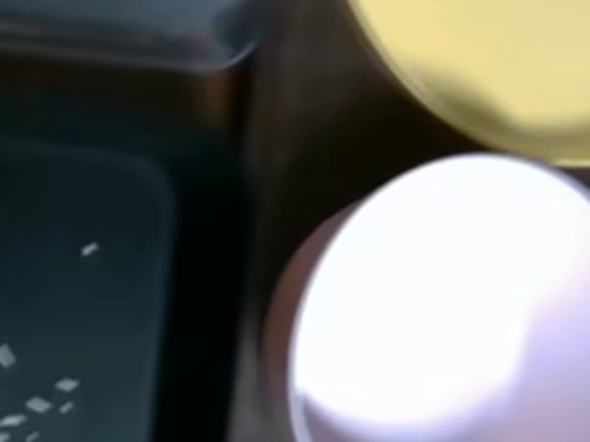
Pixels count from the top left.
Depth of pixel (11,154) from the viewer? Approx. 242 millimeters
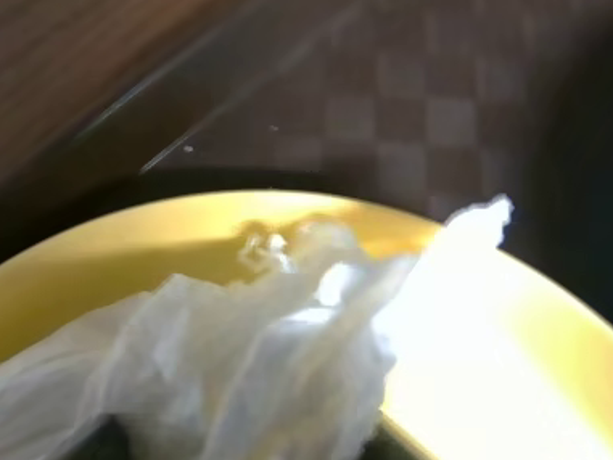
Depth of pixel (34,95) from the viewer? Approx. 129 millimeters
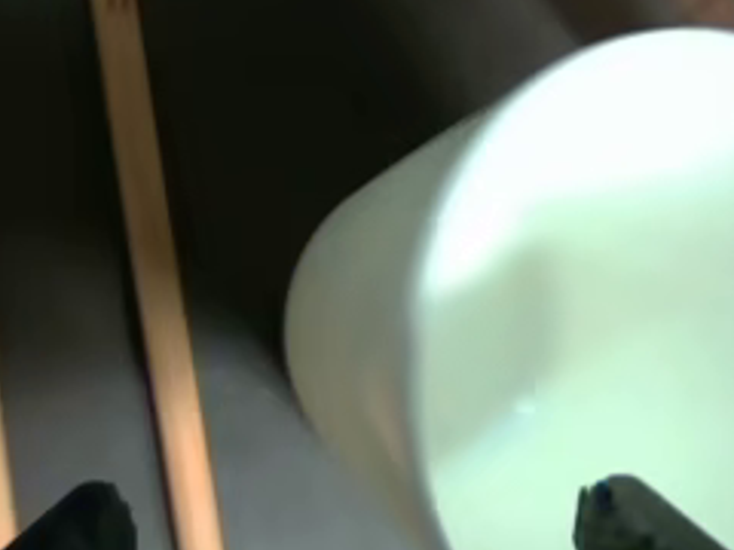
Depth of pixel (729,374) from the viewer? Approx. 148 millimeters
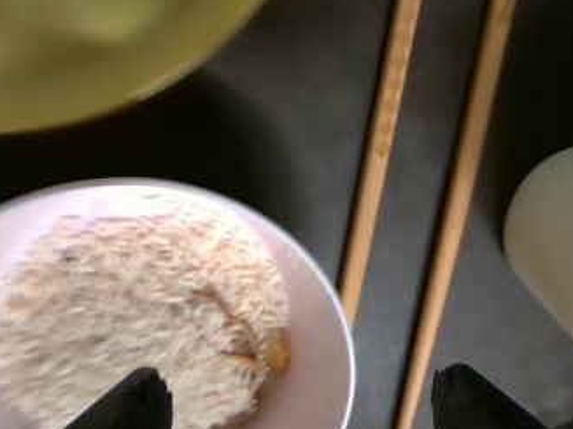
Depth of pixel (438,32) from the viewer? Approx. 180 millimeters
